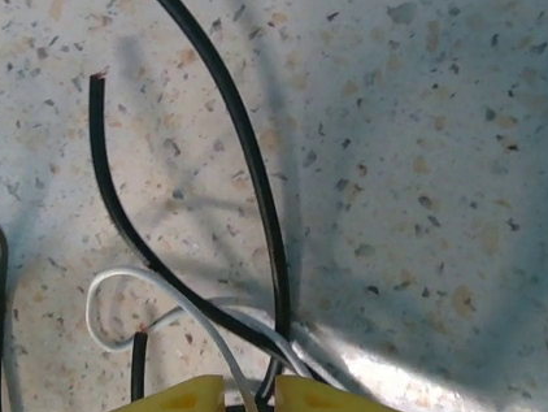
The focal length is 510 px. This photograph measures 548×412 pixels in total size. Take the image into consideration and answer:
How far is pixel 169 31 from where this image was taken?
105 mm

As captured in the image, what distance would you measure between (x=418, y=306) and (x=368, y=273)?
1.1 cm

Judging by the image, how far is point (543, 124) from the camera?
84mm

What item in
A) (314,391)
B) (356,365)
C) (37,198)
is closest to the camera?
(314,391)

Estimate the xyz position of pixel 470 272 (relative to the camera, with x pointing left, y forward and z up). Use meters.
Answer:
(-0.035, 0.093, -0.012)

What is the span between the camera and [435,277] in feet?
0.31

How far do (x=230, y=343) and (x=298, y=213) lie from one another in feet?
0.12

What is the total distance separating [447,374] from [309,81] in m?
0.06

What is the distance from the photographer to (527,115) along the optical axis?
0.08 meters

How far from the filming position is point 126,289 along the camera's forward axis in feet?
0.41

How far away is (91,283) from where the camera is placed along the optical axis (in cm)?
12.9

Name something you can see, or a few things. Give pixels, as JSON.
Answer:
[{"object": "white cable", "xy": [229, 356]}]

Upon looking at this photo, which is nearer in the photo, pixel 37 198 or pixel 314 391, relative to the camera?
pixel 314 391

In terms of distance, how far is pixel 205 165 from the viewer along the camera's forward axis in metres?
0.11

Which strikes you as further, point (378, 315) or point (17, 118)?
point (17, 118)

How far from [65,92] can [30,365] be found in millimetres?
83

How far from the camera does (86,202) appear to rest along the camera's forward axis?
124 millimetres

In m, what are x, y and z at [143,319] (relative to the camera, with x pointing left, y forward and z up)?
(0.033, 0.125, -0.028)
